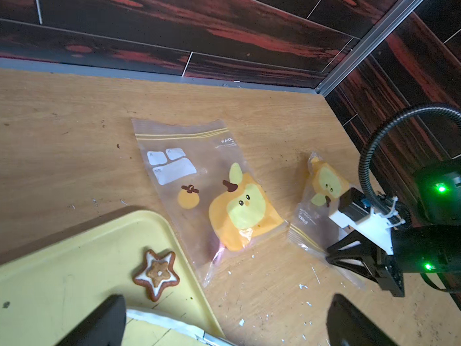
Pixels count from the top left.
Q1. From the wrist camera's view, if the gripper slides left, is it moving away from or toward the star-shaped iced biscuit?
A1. toward

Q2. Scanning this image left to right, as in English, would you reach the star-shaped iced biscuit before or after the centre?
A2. before

